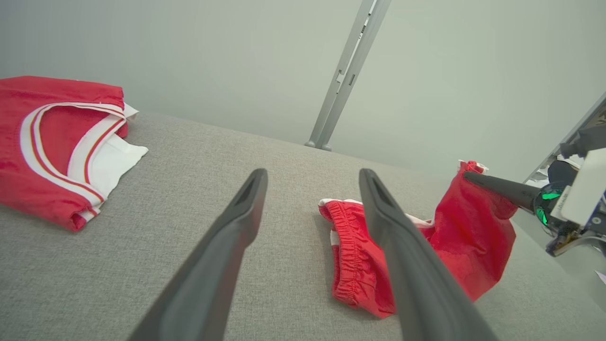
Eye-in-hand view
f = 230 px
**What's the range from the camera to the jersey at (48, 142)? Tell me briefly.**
The camera is 0.230 metres from the jersey at (48, 142).

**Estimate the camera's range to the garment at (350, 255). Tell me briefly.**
0.230 metres, roughly.

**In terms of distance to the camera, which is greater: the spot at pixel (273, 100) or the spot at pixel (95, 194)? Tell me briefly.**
The farther one is the spot at pixel (273, 100).

